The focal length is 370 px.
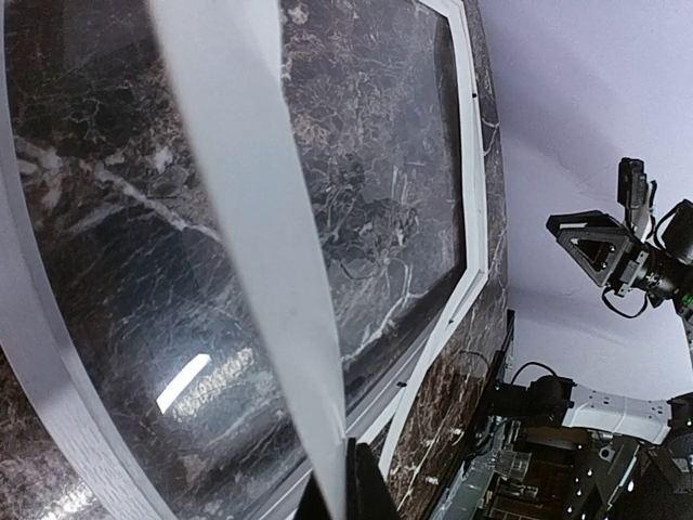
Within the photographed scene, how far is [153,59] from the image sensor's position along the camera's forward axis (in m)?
0.108

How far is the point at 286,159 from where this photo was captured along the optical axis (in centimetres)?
16.8

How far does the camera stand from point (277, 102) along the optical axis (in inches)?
6.26

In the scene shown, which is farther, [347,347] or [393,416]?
[393,416]

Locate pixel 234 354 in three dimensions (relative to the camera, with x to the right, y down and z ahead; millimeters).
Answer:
(-44, 40, 152)

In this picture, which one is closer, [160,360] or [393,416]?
[160,360]

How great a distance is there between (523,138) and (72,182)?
2.179 ft

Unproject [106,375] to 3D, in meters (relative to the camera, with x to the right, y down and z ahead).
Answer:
(-0.078, 0.039, 0.105)

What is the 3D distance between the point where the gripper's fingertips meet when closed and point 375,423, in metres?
0.149

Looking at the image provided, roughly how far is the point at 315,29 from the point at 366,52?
51 mm

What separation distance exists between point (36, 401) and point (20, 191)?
62 mm

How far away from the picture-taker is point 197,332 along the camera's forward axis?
0.137 meters

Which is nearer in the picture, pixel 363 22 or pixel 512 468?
pixel 363 22

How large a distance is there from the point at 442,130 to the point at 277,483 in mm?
312

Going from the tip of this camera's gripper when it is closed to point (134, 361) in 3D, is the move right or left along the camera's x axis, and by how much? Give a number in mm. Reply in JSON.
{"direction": "left", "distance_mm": 74}

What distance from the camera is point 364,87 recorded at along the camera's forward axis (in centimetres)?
21.4

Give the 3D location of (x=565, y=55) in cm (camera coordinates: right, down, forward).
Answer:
(37.7, -33.9, 46.8)

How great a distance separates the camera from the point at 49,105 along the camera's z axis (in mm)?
82

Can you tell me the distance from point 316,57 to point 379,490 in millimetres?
191

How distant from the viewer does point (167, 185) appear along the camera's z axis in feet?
0.396

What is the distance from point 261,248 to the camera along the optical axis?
15.9 cm

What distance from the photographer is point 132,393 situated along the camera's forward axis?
4.47 inches

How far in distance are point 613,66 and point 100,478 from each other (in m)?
0.738

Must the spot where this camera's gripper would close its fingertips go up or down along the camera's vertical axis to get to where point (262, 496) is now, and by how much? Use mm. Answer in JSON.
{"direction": "down", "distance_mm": 72}

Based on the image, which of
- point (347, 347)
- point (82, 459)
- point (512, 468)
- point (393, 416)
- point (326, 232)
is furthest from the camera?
point (512, 468)

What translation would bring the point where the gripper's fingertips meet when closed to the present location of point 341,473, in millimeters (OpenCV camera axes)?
(-1, -5, -16)

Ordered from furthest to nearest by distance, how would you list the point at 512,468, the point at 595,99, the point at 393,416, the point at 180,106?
1. the point at 512,468
2. the point at 595,99
3. the point at 393,416
4. the point at 180,106
